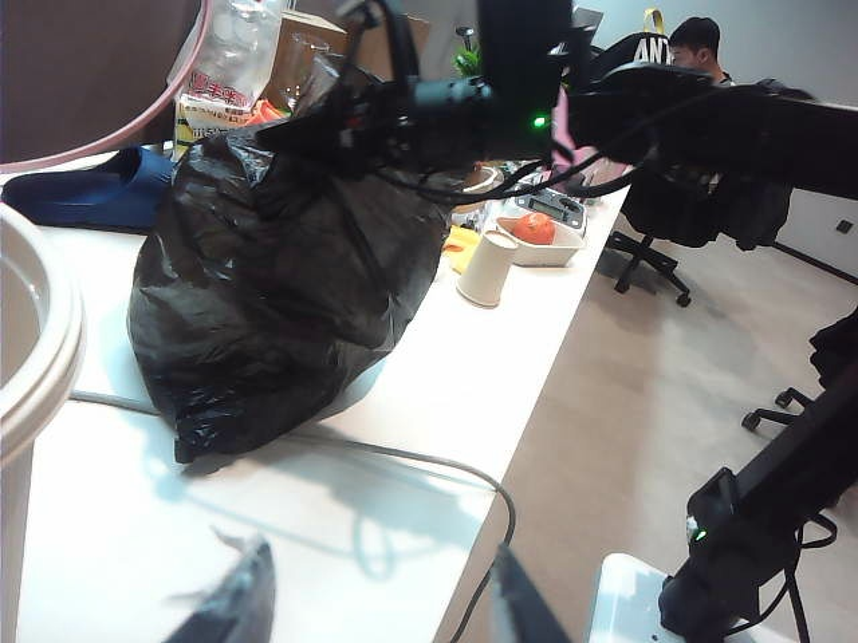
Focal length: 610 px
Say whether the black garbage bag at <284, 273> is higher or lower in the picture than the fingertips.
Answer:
higher
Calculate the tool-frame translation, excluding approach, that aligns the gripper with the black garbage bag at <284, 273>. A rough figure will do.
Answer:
left 12 cm, then down 12 cm
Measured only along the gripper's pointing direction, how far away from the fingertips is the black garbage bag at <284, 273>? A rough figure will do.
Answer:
38 cm
